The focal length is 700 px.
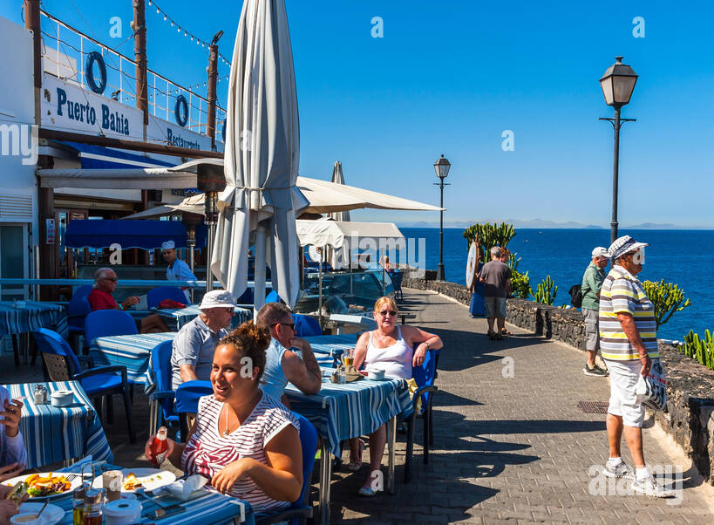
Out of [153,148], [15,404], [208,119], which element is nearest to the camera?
[15,404]

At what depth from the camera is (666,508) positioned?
4.85m

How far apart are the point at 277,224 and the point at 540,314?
29.5 ft

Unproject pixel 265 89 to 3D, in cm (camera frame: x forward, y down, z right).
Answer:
(623, -150, -79)

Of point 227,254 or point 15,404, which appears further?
point 227,254

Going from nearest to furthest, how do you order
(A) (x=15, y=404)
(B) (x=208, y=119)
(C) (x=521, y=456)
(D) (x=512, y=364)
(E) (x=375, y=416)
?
(A) (x=15, y=404) → (E) (x=375, y=416) → (C) (x=521, y=456) → (D) (x=512, y=364) → (B) (x=208, y=119)

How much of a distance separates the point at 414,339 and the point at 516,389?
3.54m

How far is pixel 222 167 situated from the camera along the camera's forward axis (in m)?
8.53

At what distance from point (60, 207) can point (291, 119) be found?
14293 mm

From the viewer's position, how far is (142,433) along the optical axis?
6519mm

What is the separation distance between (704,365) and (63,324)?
26.6ft

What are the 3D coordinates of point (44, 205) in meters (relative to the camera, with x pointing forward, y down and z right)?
(13.30, -1.05, -5.80)

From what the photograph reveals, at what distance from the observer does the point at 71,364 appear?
6.08 meters

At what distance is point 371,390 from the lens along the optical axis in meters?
4.88

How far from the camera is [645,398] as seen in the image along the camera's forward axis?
17.1ft

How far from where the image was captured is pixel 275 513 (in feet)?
9.99

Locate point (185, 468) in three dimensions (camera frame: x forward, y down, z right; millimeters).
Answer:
(3329, 981, -816)

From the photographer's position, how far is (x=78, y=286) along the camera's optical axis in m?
10.7

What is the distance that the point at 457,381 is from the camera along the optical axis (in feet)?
30.8

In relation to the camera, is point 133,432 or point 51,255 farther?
point 51,255

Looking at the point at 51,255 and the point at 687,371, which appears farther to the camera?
the point at 51,255

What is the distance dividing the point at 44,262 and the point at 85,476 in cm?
1157

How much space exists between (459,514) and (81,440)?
249 cm
